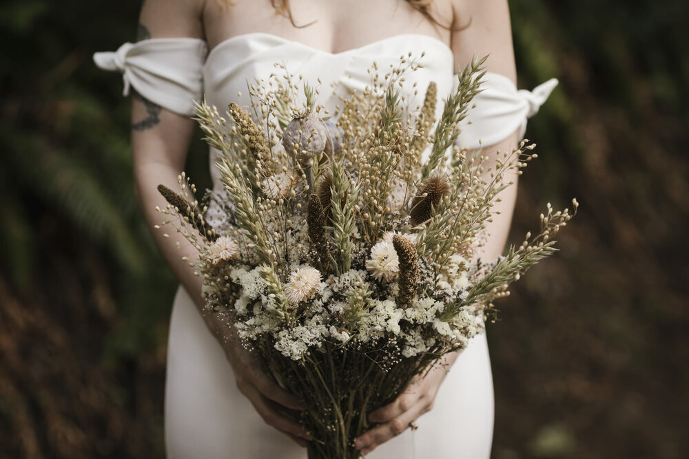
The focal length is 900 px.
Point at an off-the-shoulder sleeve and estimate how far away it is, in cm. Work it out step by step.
Pixel: (160, 69)
Edges: (93, 56), (202, 79)
Span in the image = sqrt((202 - 93)**2 + (79 - 56)**2) = 111 px
Physical span ~ 15.0 cm
Distance from the camera = focal length * physical span / span in the image = 900 * 15.0 / 111 = 121.6 cm
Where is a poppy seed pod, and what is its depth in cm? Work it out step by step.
Pixel: (304, 137)
Edges: (284, 146), (325, 129)
Span in the image = sqrt((325 - 284)**2 + (146 - 129)**2) = 44 px
Physical span ~ 4.5 cm
Distance from the camera = focal length * physical span / span in the image = 900 * 4.5 / 44 = 92.0 cm
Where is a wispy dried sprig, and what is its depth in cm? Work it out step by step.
Pixel: (454, 113)
Edges: (424, 178), (483, 57)
Span in the image = sqrt((483 - 424)**2 + (178 - 57)**2) = 135 px
Physical span ~ 13.5 cm
Distance from the camera = focal length * physical span / span in the image = 900 * 13.5 / 135 = 90.0 cm
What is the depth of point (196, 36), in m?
1.205
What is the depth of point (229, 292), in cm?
95.7
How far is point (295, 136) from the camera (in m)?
0.892
